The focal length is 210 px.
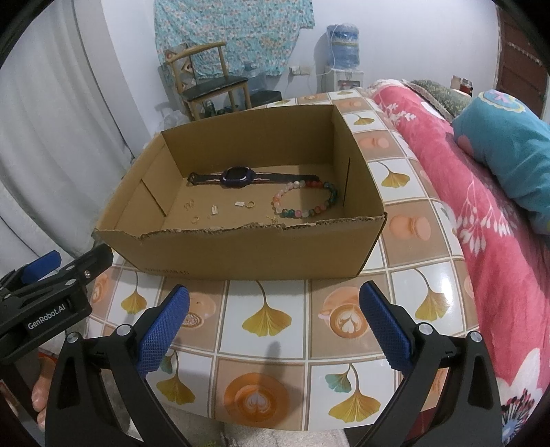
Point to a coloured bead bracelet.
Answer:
[306, 201]

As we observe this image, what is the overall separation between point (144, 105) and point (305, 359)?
184.6 centimetres

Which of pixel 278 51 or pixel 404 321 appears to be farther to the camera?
pixel 278 51

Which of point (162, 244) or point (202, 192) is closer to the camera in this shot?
point (162, 244)

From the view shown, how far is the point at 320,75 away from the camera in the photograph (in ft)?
5.026

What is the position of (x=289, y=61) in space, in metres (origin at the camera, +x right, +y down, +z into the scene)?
(0.150, -1.438, 1.418)

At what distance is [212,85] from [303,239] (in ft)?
4.541

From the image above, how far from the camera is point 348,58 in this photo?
1.195 metres

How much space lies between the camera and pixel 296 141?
1.067 ft

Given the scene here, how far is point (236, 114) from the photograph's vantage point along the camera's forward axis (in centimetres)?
29.2

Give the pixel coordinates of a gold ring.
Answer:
[195,218]

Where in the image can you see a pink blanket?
[481, 193]

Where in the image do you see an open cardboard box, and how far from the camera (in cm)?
(241, 251), 18.6 cm

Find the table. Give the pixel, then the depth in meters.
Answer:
(406,248), 0.233 meters

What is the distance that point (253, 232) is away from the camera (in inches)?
6.30

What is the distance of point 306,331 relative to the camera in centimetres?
20.4

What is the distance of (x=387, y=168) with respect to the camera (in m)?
0.314

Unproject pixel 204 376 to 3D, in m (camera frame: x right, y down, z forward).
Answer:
(-0.075, 0.167, 0.182)

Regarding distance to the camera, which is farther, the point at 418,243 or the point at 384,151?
the point at 384,151

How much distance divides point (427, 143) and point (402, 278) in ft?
1.076

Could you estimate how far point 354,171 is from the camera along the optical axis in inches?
8.54

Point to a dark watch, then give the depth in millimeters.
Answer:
(237,177), 341 millimeters

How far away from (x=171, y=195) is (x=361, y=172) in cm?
31.5
